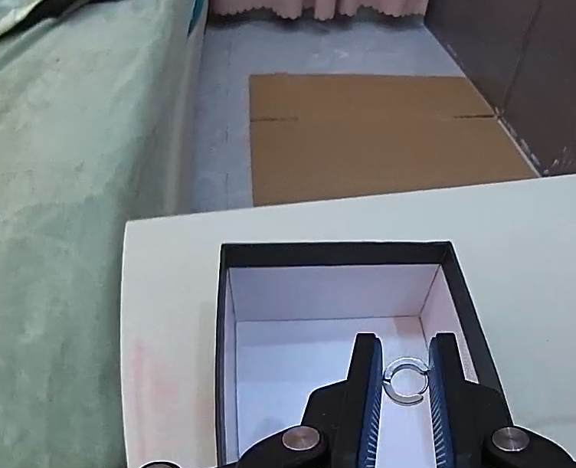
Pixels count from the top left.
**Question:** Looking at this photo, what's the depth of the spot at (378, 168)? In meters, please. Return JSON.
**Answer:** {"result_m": 1.027}

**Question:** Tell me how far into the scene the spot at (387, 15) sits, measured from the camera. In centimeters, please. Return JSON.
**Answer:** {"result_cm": 165.4}

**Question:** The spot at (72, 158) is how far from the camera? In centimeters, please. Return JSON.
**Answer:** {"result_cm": 33.8}

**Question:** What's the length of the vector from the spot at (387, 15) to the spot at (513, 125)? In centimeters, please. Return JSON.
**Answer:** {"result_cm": 80.3}

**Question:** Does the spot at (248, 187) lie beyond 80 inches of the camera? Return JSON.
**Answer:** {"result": false}

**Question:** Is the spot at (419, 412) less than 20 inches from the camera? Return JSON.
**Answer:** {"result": true}

